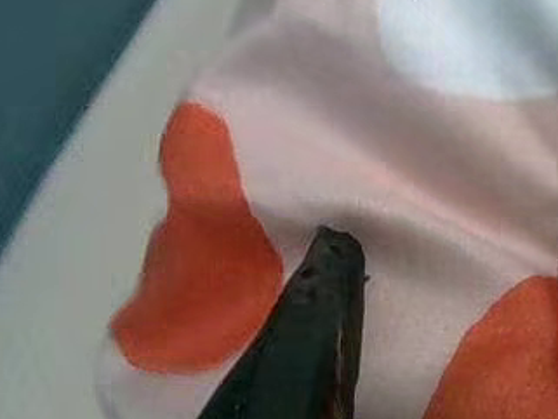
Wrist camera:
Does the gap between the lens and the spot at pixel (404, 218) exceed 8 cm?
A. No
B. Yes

B.

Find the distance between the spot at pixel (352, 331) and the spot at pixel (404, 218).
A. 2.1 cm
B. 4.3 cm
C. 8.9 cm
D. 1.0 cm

A.

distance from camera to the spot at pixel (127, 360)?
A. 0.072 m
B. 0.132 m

B.

